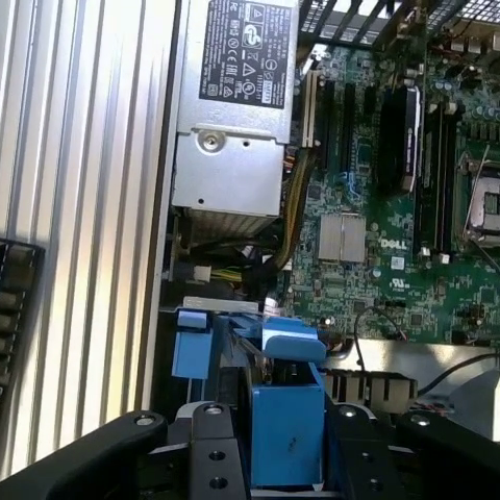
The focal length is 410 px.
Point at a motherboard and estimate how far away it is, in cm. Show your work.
Location: (449, 242)
Endpoints: (422, 342), (441, 48)
Span in the image = √((441 - 422)² + (342 - 48)²) = 295 px
Real span ≈ 29.4 cm
Depth = focal length · real span / span in the image = 410 · 29.4 / 295 = 40.9 cm
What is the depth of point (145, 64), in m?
0.409
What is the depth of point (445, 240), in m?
0.393
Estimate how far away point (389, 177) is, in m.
0.363
